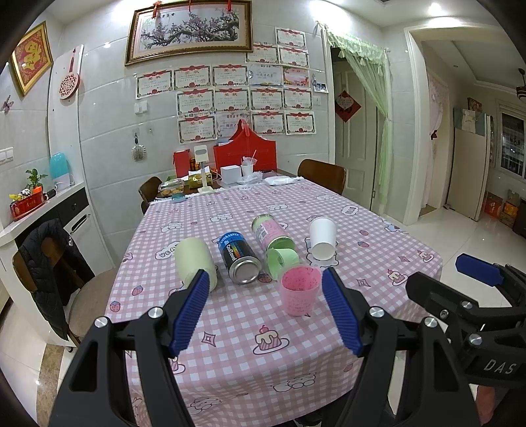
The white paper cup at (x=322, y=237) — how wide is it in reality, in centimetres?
Approximately 6 centimetres
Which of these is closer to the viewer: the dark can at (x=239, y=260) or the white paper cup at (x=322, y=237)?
The dark can
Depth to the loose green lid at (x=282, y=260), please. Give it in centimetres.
Approximately 36 centimetres
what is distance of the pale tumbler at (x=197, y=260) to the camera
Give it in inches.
Approximately 14 inches
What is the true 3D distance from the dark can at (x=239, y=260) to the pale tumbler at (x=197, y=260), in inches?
Approximately 3 inches
